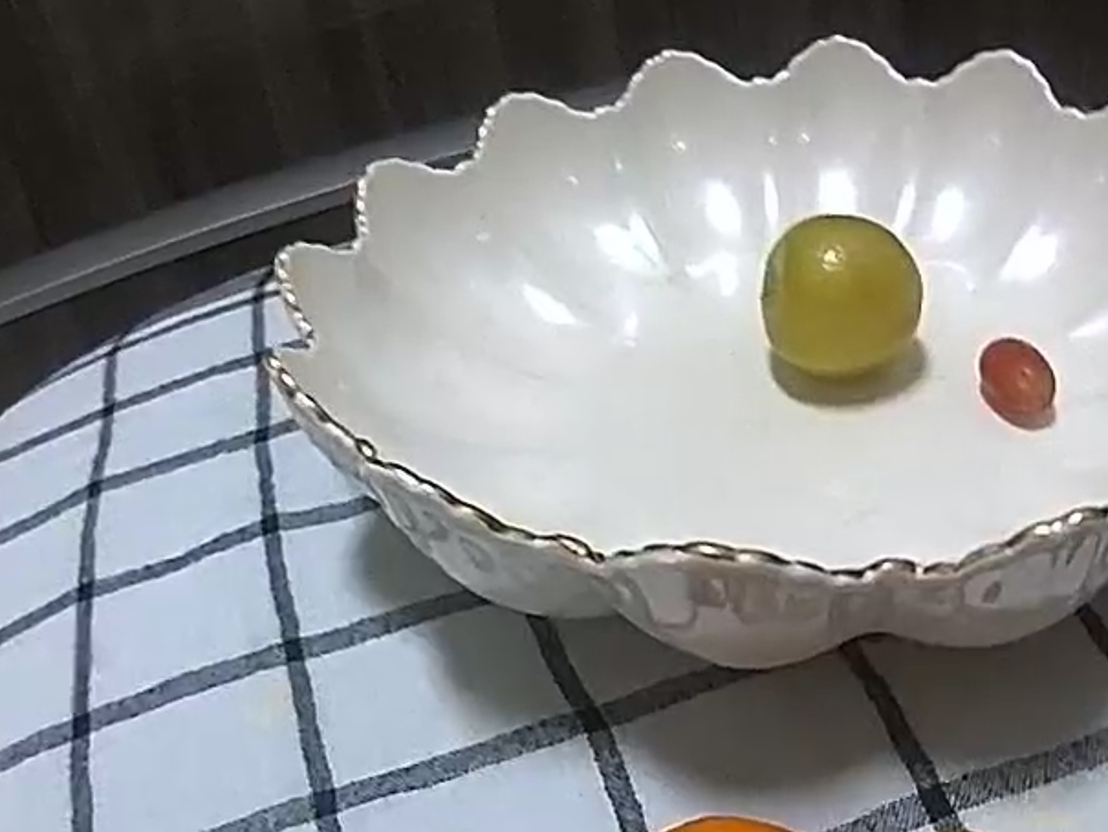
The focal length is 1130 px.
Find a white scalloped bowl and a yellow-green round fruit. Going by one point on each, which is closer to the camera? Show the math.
White scalloped bowl: at (533, 356), depth ~ 34.8 cm
Yellow-green round fruit: at (839, 281), depth ~ 29.3 cm
Depths: 29.3 < 34.8
Closer: yellow-green round fruit
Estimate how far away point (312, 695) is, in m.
0.265
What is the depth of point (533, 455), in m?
0.316
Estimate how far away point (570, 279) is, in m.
0.366
